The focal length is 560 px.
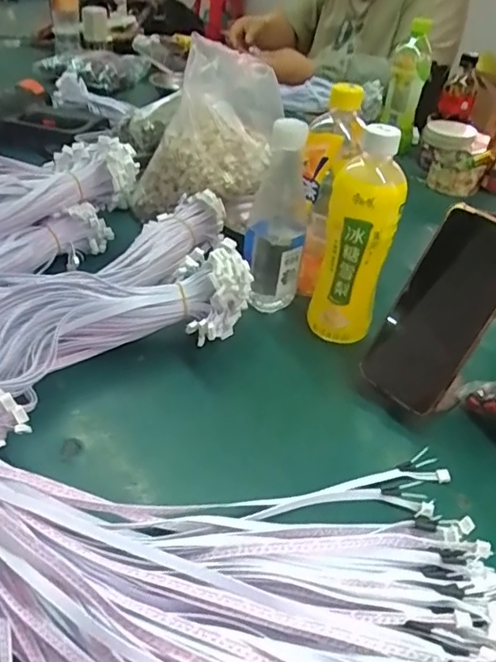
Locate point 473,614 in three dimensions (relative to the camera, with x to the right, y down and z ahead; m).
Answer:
(0.132, 0.166, 0.333)

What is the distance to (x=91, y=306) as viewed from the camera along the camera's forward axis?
18.78 inches

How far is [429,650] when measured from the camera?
1.030ft

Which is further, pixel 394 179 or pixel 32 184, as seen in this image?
pixel 32 184

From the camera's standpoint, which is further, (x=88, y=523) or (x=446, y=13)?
(x=446, y=13)

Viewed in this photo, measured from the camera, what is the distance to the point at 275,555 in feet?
1.12

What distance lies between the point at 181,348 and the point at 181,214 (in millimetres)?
192

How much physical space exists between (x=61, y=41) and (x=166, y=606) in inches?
52.63

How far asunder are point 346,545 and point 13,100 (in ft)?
2.98

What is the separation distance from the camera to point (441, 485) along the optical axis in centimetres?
42.9

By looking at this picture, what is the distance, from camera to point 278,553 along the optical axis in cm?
34.1

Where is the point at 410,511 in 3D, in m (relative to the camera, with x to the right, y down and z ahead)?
(0.115, 0.128, 0.402)

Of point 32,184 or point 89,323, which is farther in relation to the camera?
point 32,184

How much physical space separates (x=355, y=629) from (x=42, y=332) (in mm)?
324

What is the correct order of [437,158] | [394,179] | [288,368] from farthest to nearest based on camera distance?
[437,158], [288,368], [394,179]

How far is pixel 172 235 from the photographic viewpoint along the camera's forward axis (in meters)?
0.63

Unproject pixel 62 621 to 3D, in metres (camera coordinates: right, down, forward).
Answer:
(-0.099, 0.155, 0.297)

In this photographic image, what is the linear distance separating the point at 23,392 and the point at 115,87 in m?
0.94

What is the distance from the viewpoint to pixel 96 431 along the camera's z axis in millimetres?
440

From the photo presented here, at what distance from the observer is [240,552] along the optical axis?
0.34 metres

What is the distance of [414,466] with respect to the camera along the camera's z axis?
0.44 metres

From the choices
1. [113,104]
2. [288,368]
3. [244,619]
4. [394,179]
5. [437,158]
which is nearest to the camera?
[244,619]

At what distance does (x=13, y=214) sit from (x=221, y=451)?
326 mm
